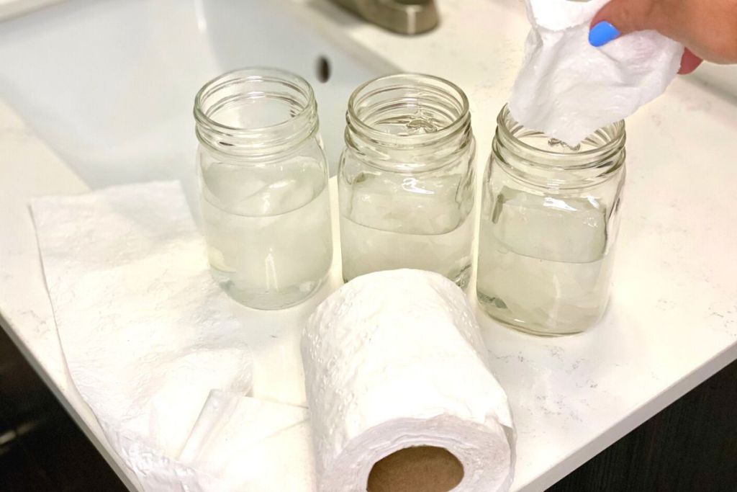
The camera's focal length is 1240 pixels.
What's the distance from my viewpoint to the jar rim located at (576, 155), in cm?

66.4 cm.

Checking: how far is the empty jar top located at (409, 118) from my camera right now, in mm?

734 mm.

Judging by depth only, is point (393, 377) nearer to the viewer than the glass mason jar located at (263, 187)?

Yes.

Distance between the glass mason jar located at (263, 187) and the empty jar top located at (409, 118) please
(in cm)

9.7 cm.

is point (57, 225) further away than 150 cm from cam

No.

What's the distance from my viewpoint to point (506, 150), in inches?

27.0 in.

